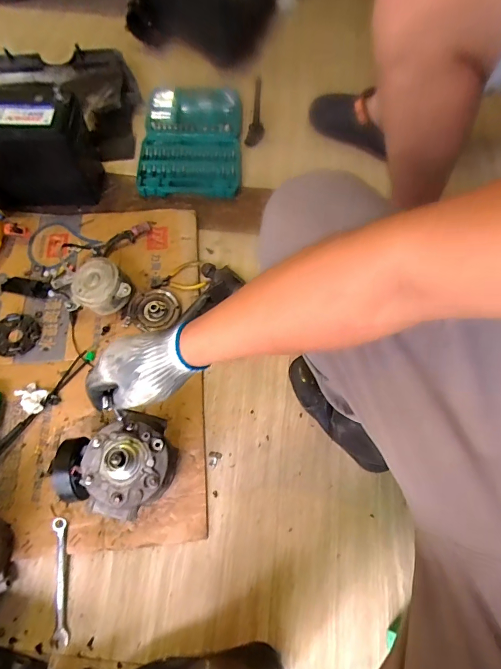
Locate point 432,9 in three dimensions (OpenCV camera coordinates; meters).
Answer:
(0.215, -0.384, 0.445)

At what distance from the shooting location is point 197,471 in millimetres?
654

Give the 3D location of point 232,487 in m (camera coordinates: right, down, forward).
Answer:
(-0.031, 0.265, 0.653)

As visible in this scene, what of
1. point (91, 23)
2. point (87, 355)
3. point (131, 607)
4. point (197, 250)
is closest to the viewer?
point (131, 607)

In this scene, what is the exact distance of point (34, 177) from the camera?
78.8cm

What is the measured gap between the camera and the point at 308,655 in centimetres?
55.1

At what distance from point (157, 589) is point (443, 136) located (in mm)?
806

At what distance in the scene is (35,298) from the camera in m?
0.782

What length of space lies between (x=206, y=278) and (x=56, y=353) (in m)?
0.334

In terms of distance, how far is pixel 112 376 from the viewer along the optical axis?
40.0cm

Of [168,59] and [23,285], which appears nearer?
[23,285]

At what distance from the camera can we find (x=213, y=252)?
87.9 cm

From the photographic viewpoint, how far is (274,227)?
42.4 cm

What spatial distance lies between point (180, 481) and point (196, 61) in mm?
1166

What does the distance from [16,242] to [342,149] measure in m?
0.854

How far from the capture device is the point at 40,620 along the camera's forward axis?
0.572 m

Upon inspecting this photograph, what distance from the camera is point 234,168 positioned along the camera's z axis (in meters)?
0.942

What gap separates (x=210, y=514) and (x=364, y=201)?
1.752 feet

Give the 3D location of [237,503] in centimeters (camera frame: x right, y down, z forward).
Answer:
(-2.2, 28.8, 64.3)

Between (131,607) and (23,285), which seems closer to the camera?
(131,607)

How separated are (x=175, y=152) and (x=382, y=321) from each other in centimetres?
86.4

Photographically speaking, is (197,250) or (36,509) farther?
(197,250)

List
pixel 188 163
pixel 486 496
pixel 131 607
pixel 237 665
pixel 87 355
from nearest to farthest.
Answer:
pixel 486 496 < pixel 237 665 < pixel 131 607 < pixel 87 355 < pixel 188 163
